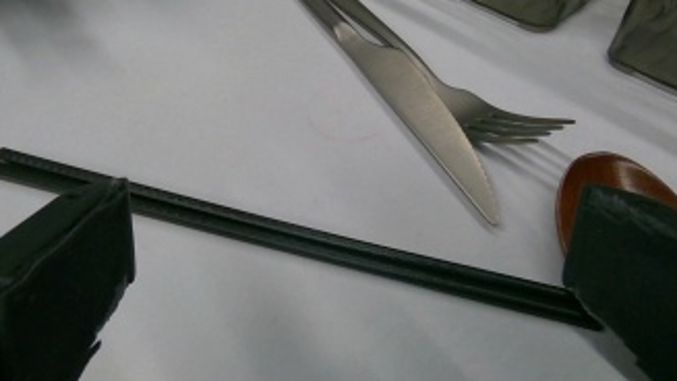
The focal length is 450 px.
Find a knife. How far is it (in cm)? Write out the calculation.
Pixel: (398, 81)
Endpoints: (379, 93), (414, 64)
Size in pixels = sqrt((414 - 379)^2 + (93 - 64)^2) = 45 px
Physical size: about 2.1 cm
Distance from the camera = focal length * physical size / size in pixels = 450 * 2.1 / 45 = 21.0 cm
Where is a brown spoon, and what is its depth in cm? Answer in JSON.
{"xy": [599, 168], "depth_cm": 14.3}
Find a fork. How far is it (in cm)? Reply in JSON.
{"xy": [489, 123], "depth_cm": 17.9}
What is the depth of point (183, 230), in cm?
17.1
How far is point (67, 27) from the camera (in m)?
0.28
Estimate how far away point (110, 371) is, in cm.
14.0
